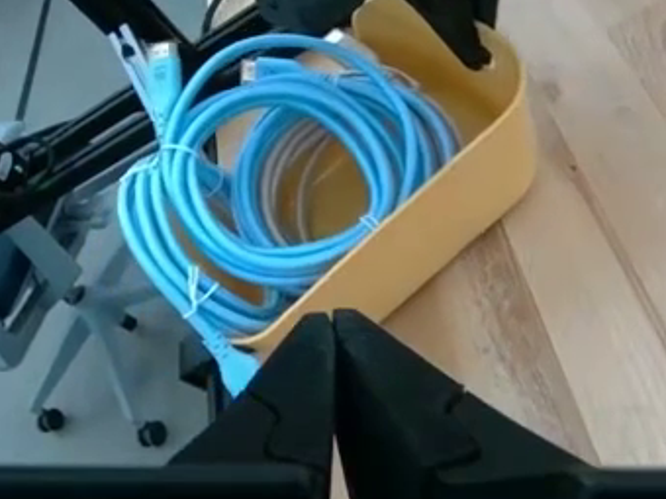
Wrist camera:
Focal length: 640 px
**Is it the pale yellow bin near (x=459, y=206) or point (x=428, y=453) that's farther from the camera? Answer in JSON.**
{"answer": "pale yellow bin near (x=459, y=206)"}

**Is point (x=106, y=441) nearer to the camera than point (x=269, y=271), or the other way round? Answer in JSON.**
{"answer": "point (x=269, y=271)"}

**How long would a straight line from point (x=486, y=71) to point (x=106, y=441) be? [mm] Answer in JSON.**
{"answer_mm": 1422}

